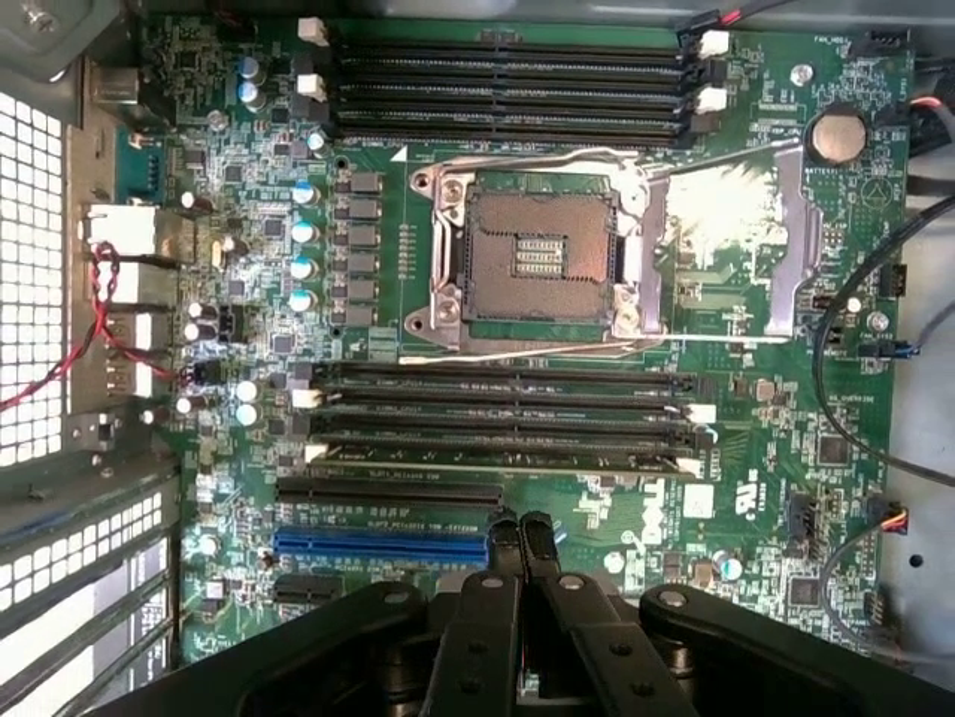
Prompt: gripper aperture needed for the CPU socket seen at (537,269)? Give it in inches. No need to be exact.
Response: About 2 in across.

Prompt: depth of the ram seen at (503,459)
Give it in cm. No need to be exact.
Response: Estimated at 23 cm.

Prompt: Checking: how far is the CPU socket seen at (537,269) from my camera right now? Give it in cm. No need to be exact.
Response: Estimated at 23 cm.

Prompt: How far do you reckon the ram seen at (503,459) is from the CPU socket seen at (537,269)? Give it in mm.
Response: 75 mm or so.

